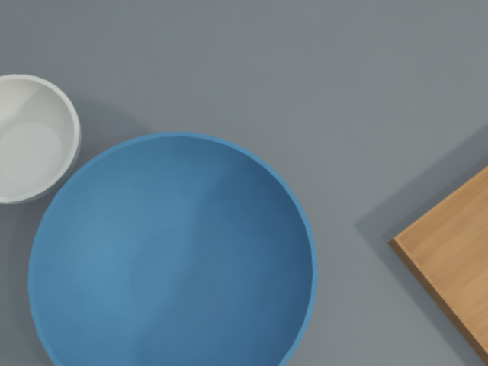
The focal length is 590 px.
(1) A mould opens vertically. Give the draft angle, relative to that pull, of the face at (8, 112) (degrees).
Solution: ~39 deg
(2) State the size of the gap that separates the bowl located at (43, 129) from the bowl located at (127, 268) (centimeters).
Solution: ~1.5 centimetres
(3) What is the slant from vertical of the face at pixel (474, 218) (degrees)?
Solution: ~90 deg
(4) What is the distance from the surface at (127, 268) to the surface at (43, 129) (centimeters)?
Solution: ~11.5 centimetres
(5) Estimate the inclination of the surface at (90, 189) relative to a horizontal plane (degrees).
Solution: ~63 deg
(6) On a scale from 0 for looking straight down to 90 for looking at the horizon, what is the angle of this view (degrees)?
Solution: ~16 deg
